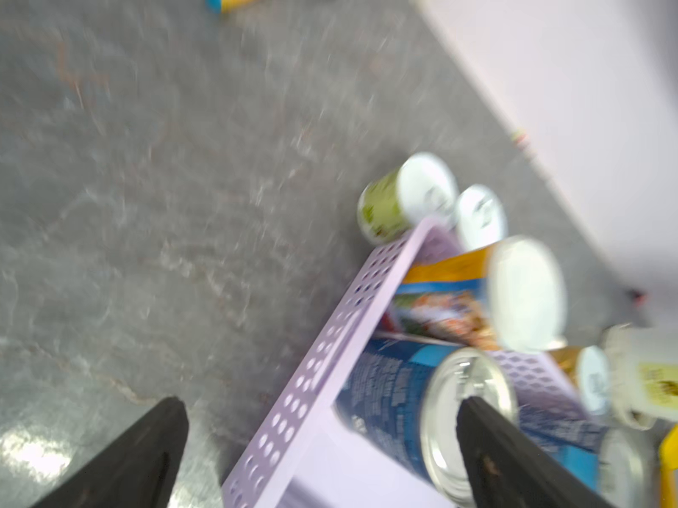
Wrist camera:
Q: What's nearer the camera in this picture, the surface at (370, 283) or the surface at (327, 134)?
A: The surface at (370, 283)
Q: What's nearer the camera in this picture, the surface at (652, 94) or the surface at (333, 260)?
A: The surface at (333, 260)
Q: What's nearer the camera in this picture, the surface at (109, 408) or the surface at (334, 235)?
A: The surface at (109, 408)
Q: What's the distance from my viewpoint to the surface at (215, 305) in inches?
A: 8.7 in
